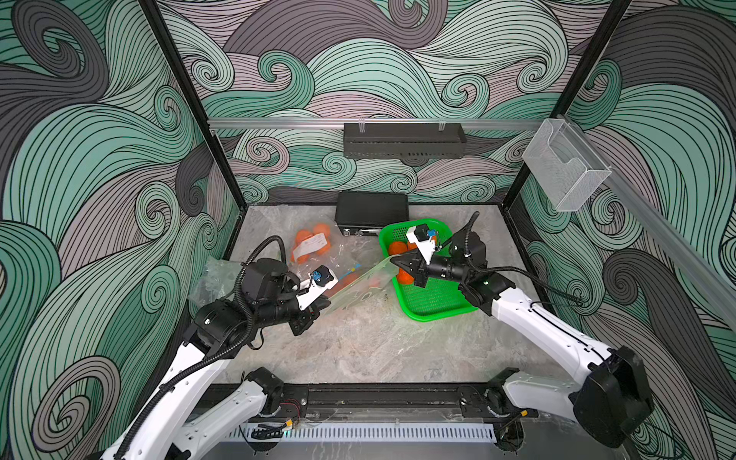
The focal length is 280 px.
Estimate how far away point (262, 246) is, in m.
0.492
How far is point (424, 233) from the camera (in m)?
0.623
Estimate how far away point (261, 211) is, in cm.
120.9
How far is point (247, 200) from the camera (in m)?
1.264
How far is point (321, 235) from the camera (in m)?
0.962
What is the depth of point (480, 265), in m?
0.595
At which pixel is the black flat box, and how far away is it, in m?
(351, 208), 1.146 m
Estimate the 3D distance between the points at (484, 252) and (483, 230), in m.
0.619
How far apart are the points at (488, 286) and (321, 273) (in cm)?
34.4
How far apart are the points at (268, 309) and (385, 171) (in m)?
0.800
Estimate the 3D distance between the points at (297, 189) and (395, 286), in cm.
63.8
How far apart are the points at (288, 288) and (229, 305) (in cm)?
13.2
